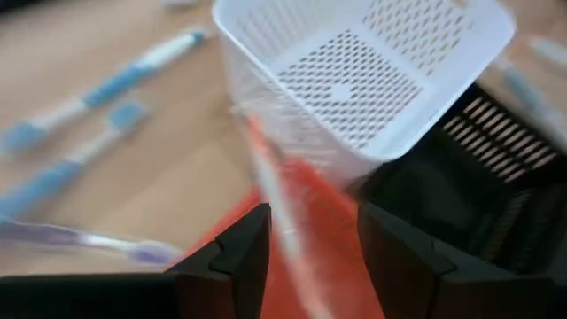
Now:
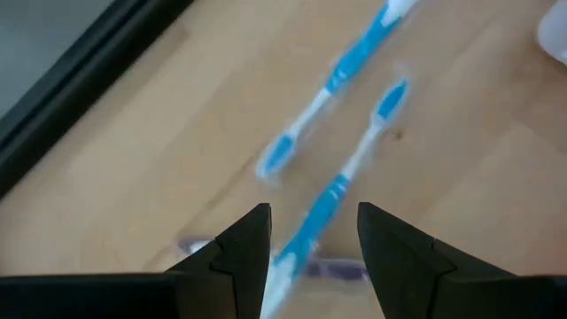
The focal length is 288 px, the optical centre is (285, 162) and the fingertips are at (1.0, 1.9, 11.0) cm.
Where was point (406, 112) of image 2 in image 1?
[137, 127]
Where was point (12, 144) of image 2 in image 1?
out of view
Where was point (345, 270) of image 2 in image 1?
[36, 232]
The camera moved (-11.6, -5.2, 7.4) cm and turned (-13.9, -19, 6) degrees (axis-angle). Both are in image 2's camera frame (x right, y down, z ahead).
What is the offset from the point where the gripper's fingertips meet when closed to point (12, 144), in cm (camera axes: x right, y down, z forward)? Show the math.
In image 1: out of view, so can't triangulate
Estimated depth ≈ 19.2 cm
Right of the camera ≈ -18.4 cm
Down from the camera ≈ -1.2 cm
From the fingertips = (right, down, depth) - fingertips = (-18.4, -1.2, 19.2) - (1.0, 1.9, 11.0) = (-19.4, -3.1, 8.2) cm
Is that point where the fingertips would close? no
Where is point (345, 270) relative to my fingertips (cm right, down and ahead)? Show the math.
In image 1: (36, 232)
Lens distortion: small
With the camera's turn undone = (36, 232) rotated by (13.9, 19, -6) degrees = (178, 170)
Parallax in x = 178 - 345 = -167 px
Pixels from centre = 178 - 285 = -107 px
Depth = (focal length × move right - pixels from centre × move ahead) / parallax = (288 × (-11.6) - (-107) × 7.4) / (-167) = (-3340.8 - (-791.8)) / (-167) = -2549 / (-167) = 15.3 cm
Right of the camera = (x - centre x) × depth / focal length = (345 - 285) × 15.3 / 288 = 3.2 cm
Down from the camera = (y - centre y) × depth / focal length = (270 - 162) × 15.3 / 288 = 5.7 cm
From the fingertips = (right, down, depth) - fingertips = (3.2, 5.7, 15.3) - (1.0, 1.9, 11.0) = (2.2, 3.8, 4.3) cm
Is that point where the fingertips would close? no
